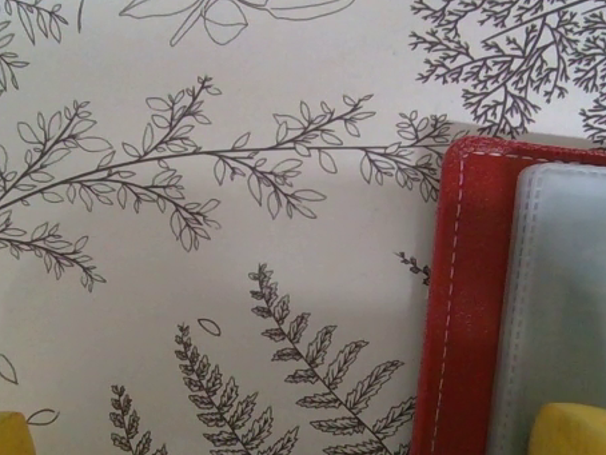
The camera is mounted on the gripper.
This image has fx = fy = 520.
Work out how far the spot at pixel (411, 382) is from the camera's viewpoint. -> In camera coordinates, the spot at pixel (411, 382) has a depth of 0.103 m.
What's the depth of the spot at pixel (387, 60) in this frame? -> The distance between the lens and the spot at pixel (387, 60) is 0.107 m.
Say the depth of the spot at pixel (415, 163). -> Relative to the camera, the spot at pixel (415, 163) sits at a depth of 0.106 m.
How far is the spot at pixel (250, 387) located from the spot at pixel (415, 163)? -> The vector from the spot at pixel (250, 387) to the spot at pixel (415, 163) has a length of 0.056 m.
Along the viewing direction, how far away is the spot at pixel (174, 351)? -> The image puts the spot at pixel (174, 351) at a depth of 0.103 m.
The spot at pixel (250, 387) — depth? -> The depth of the spot at pixel (250, 387) is 0.103 m.
The spot at pixel (135, 407) is how far from the camera? -> In camera coordinates, the spot at pixel (135, 407) has a depth of 0.102 m.
How far back from the lens is the spot at pixel (224, 46)? -> From the look of it, the spot at pixel (224, 46) is 0.107 m from the camera.
